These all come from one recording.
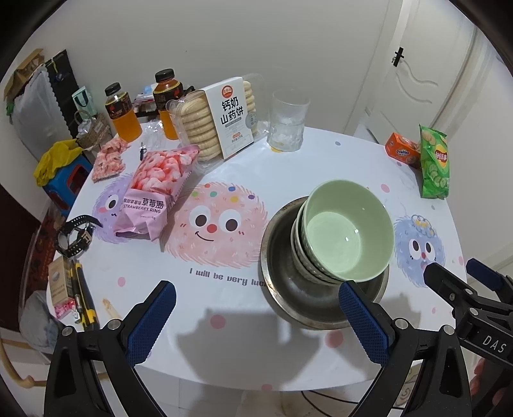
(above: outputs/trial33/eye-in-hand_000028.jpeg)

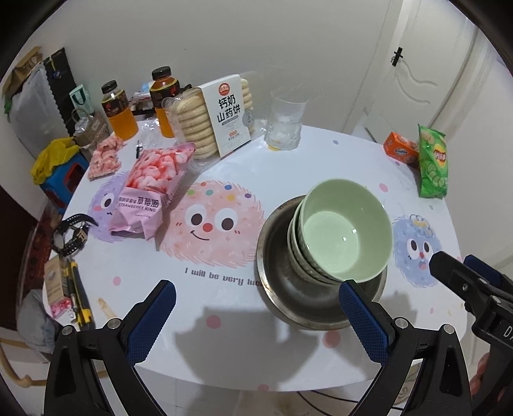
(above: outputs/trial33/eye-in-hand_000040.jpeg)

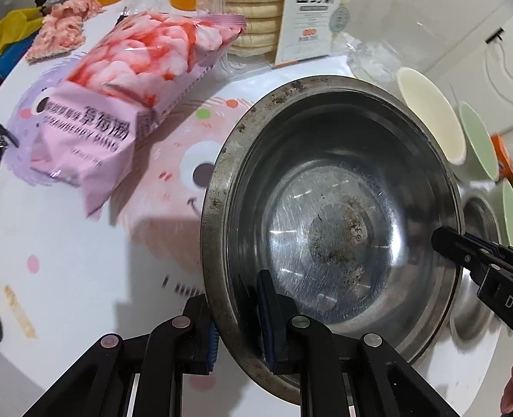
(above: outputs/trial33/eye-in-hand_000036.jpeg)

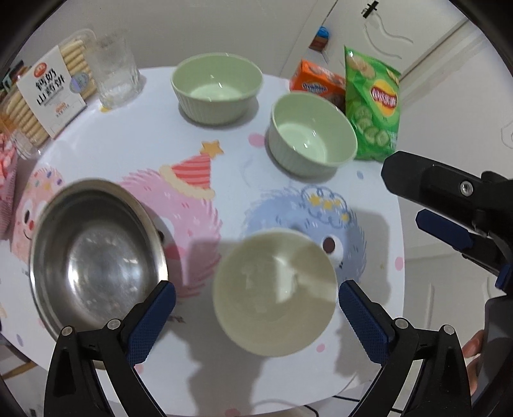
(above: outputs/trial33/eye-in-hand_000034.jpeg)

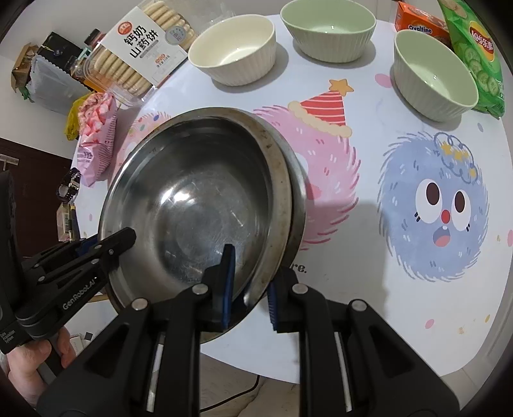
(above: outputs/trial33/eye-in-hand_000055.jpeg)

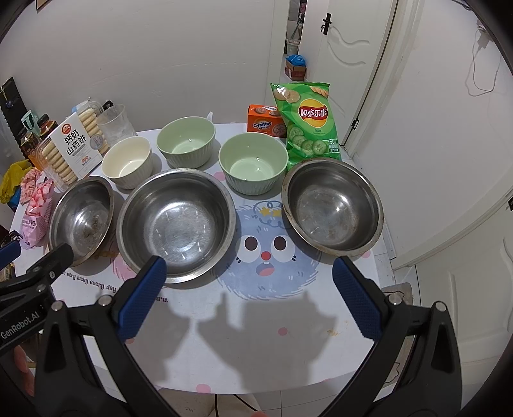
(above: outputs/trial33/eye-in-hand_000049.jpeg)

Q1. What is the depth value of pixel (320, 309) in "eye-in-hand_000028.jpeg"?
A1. 249 millimeters

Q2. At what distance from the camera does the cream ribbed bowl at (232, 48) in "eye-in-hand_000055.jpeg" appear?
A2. 233 millimeters

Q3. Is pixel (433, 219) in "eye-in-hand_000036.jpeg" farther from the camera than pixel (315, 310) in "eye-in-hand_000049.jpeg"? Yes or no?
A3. No

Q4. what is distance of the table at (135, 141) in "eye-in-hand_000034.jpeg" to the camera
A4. 210 millimeters

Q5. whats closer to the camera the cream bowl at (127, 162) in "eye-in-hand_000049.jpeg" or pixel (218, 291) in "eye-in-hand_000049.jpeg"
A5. Pixel (218, 291) in "eye-in-hand_000049.jpeg"

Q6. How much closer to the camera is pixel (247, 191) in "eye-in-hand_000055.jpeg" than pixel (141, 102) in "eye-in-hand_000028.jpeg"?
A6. 519 millimeters

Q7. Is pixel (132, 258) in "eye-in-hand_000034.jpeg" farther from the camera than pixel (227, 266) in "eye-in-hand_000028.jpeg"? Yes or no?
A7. No

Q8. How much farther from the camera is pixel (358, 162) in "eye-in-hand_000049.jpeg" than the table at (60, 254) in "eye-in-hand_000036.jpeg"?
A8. 1204 millimeters

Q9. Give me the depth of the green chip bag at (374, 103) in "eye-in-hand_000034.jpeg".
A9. 214 millimeters

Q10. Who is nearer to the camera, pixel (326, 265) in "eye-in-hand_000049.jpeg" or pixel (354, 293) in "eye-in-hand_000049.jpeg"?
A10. Pixel (354, 293) in "eye-in-hand_000049.jpeg"

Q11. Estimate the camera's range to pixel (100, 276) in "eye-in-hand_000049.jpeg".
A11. 253 millimeters

